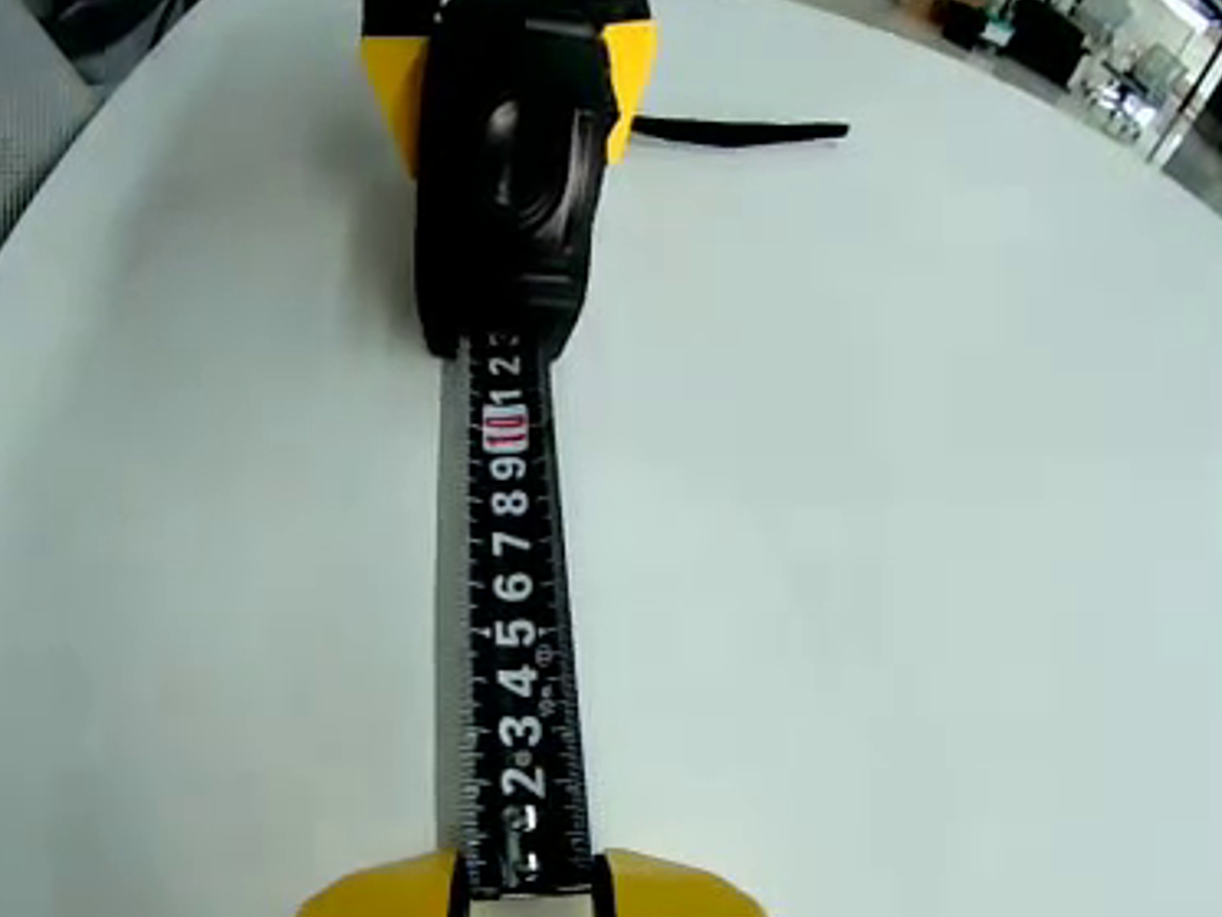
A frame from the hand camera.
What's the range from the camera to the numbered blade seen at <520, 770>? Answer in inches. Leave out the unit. 4.9
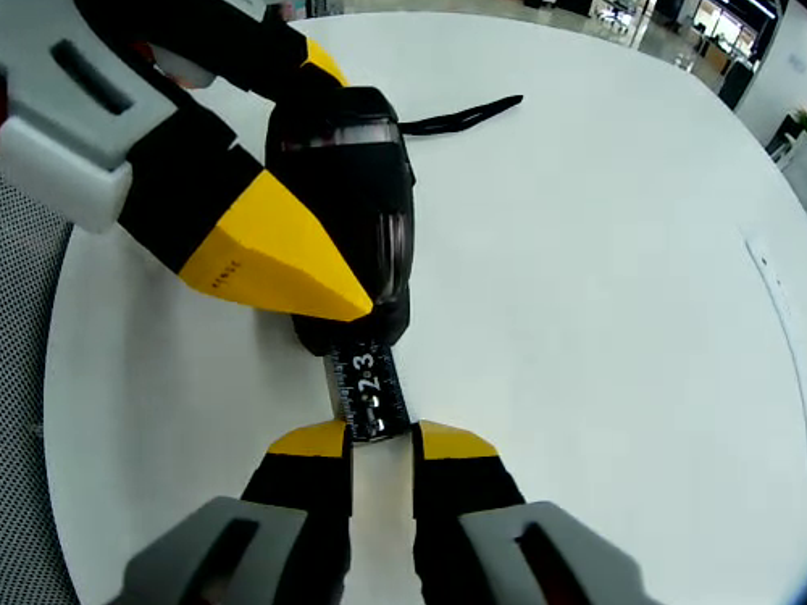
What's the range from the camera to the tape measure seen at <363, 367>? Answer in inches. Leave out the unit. 4.9
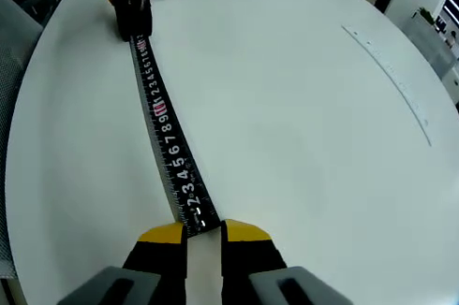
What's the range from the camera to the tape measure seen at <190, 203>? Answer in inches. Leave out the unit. 5.0
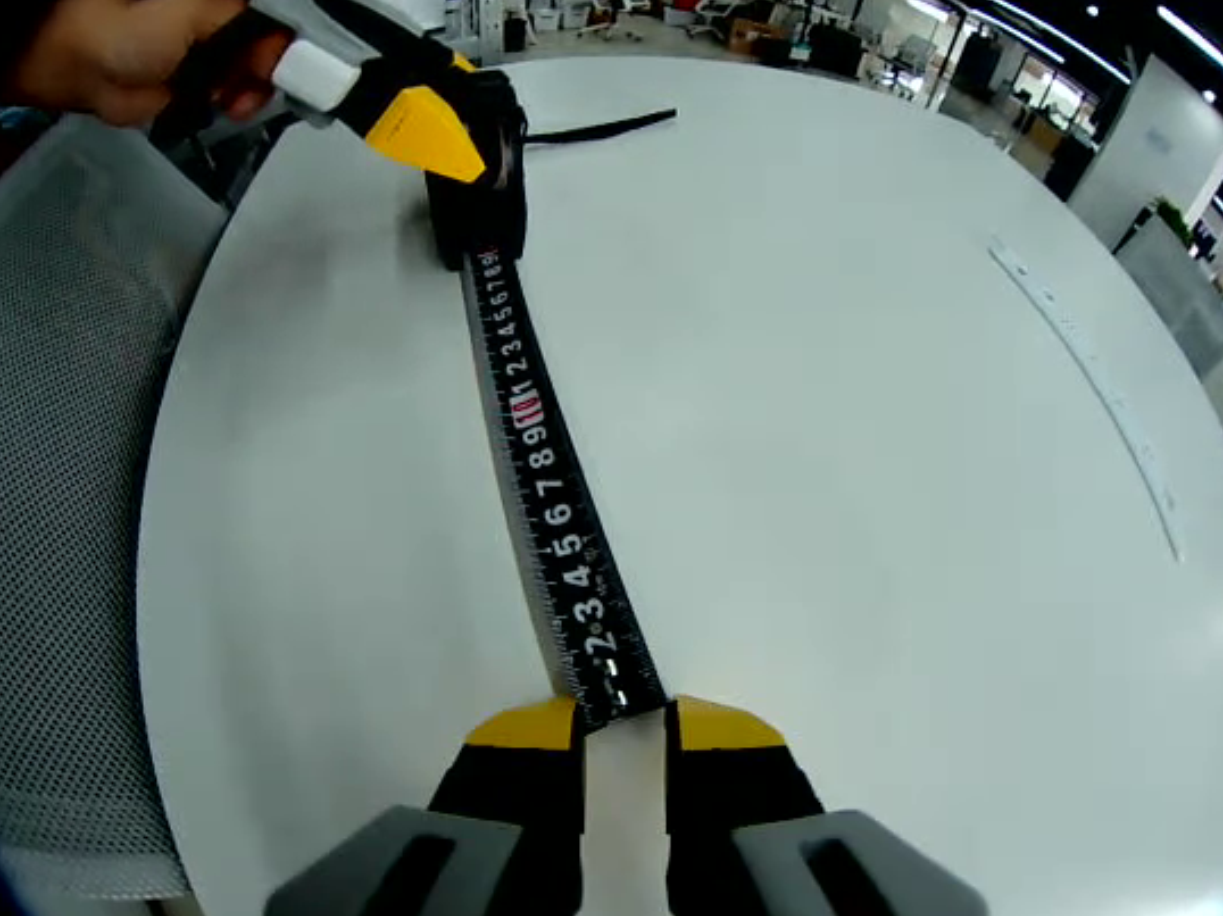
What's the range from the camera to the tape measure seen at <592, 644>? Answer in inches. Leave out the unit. 4.8
